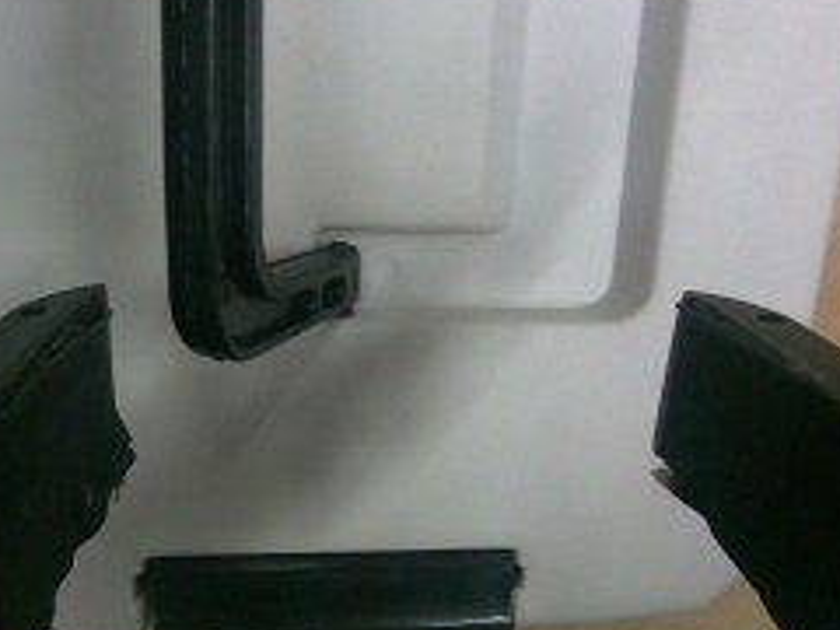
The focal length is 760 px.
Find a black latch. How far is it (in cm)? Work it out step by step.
Position in the image: (330, 607)
Edges: (145, 612), (513, 604)
Apparent size = sqrt((513 - 145)**2 + (612 - 604)**2) = 368 px
True size ~ 6.8 cm
Depth = focal length * true size / apparent size = 760 * 6.8 / 368 = 14.0 cm
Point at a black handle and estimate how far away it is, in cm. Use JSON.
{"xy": [225, 155], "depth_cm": 8.5}
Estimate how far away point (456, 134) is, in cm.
12.7
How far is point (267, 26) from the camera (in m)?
0.121
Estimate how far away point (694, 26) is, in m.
0.124
